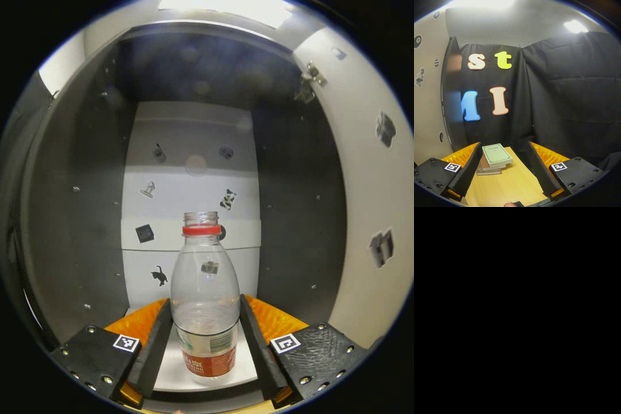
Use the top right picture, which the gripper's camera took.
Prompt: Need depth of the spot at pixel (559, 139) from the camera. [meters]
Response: 0.636 meters.

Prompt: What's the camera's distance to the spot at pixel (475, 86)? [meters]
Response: 0.730 meters.

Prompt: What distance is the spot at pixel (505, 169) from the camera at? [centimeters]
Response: 44.2 centimeters.

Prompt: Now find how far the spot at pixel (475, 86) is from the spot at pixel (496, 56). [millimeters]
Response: 438 millimeters.

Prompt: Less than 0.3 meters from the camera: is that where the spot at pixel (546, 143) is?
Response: No.

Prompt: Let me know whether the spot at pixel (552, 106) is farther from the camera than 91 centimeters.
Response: No.

